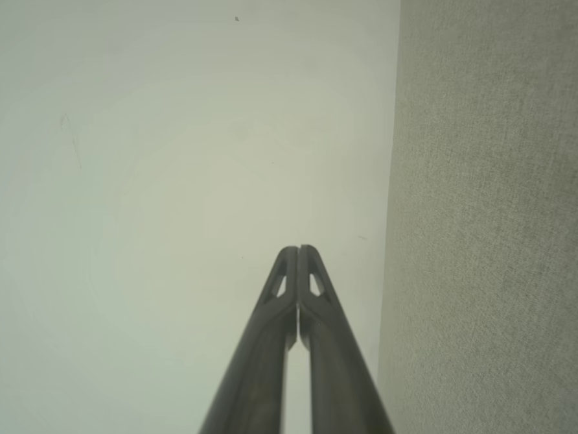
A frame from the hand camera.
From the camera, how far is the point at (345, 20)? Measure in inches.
20.0 inches.

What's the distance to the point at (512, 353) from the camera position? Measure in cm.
17.2 centimeters.

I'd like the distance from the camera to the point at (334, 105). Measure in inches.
20.7 inches.

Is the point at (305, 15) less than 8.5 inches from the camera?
Nope.

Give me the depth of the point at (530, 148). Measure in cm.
16.4 centimeters.

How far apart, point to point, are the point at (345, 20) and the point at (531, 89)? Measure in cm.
41.9 centimeters.

